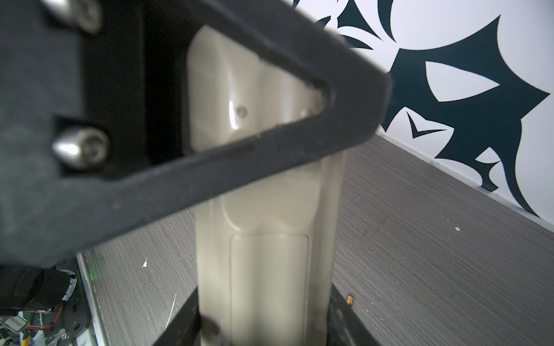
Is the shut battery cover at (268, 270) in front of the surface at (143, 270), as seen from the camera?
Yes
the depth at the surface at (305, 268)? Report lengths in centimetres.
That's 6.1 cm.
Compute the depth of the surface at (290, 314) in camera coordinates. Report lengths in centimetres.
I'd estimate 6.3 cm.
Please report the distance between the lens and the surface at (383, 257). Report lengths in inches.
14.3 in or so.
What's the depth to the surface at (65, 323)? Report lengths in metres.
It's about 0.362 m away.
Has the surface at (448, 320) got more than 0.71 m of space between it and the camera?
No
